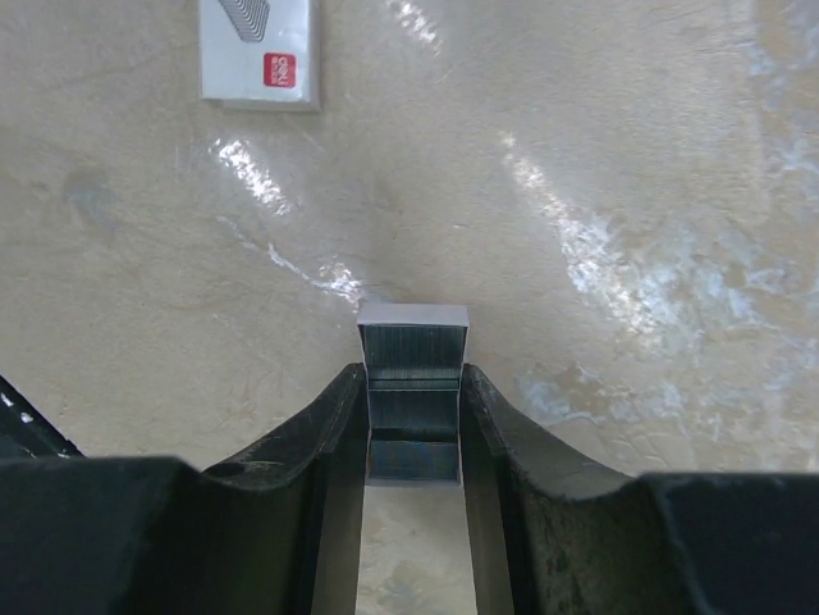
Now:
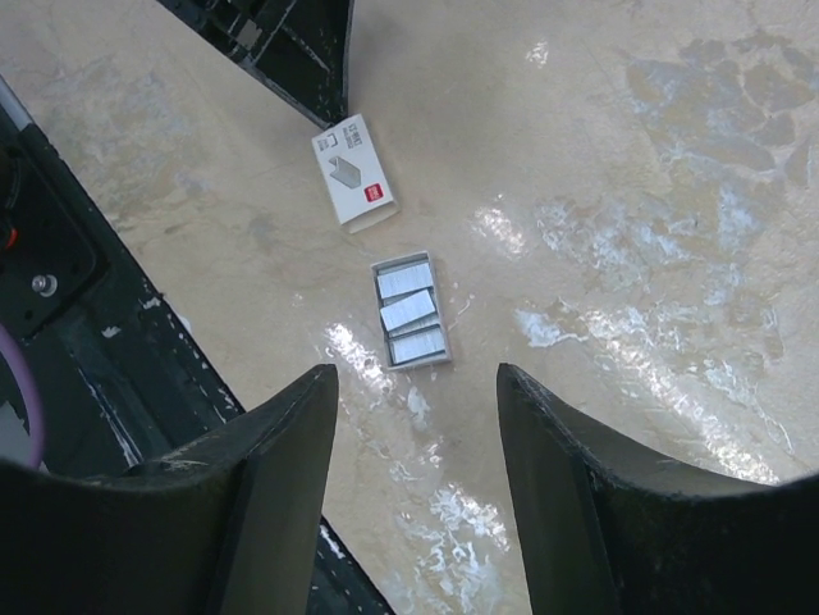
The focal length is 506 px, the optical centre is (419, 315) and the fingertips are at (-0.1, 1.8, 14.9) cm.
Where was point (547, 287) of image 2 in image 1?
[562, 346]
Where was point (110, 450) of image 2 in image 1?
out of view
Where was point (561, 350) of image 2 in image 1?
[567, 431]
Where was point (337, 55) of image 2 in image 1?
out of view
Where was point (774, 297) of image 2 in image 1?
out of view
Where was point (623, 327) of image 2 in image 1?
[654, 408]
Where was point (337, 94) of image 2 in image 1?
out of view
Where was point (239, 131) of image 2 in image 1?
out of view
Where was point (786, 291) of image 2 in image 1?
out of view
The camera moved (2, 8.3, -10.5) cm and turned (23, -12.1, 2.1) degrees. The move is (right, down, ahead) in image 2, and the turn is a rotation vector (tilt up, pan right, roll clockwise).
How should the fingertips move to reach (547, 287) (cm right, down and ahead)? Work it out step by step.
In image 1: (562, 346)
Lens distortion: small
With the camera's turn undone = (562, 346) rotated by (-23, 12.1, -2.1) degrees = (720, 573)
Parallax in y = 573 − 287 = 286 px
Pixels from centre = 573 − 315 = 258 px
Depth = (focal length × move down − pixels from centre × move ahead) ÷ parallax = (506 × 8.3 − 258 × (-10.5)) ÷ 286 = (4199.8 − (-2709)) ÷ 286 = 6908.8 ÷ 286 = 24.2 cm
Right of the camera = (x − centre x) × depth ÷ focal length = (547 − 419) × 24.2 ÷ 506 = 6.1 cm
Down from the camera = (y − centre y) × depth ÷ focal length = (287 − 315) × 24.2 ÷ 506 = -1.3 cm
Offset = (right, down, depth) − fingertips = (6.1, -1.3, 24.2) − (-0.1, 1.8, 14.9) = (6.2, -3.1, 9.3) cm
Would closing now pinch that exact spot? no
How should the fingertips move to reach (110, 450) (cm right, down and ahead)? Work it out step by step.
In image 1: out of view, so can't triangulate
Depth ≈ 27.6 cm
Right of the camera ≈ -17.1 cm
Down from the camera ≈ 7.5 cm
Offset = (right, down, depth) − fingertips = (-17.1, 7.5, 27.6) − (-0.1, 1.8, 14.9) = (-17.0, 5.7, 12.7) cm
Would closing now pinch that exact spot? no
